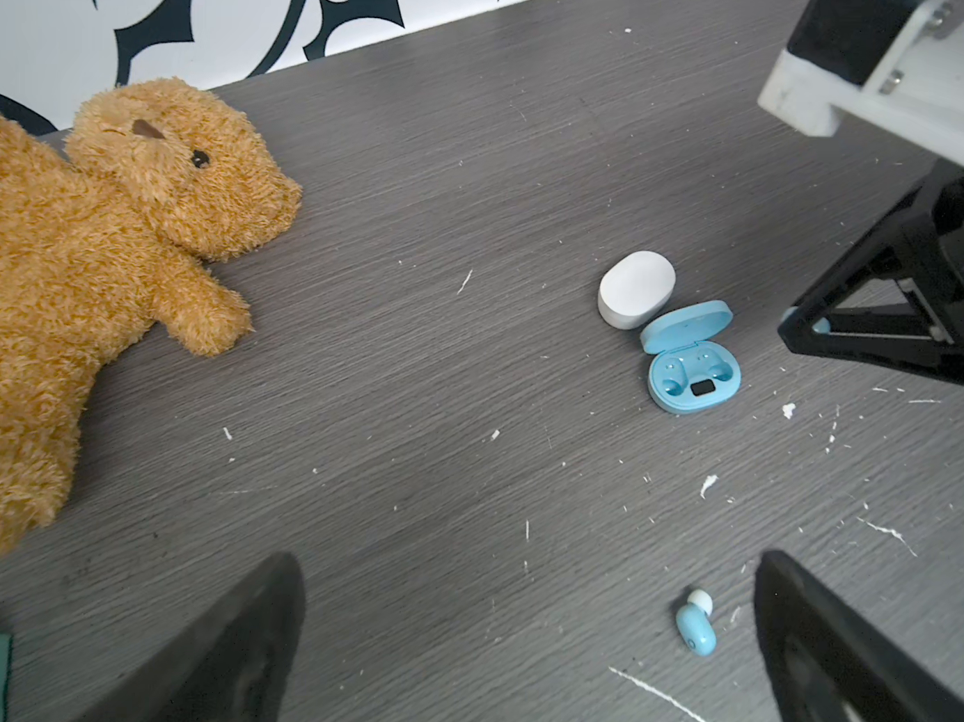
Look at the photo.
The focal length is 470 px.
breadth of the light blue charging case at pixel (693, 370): 5.4cm
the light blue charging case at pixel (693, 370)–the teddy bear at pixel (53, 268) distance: 40.5cm
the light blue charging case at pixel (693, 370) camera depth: 30.5cm
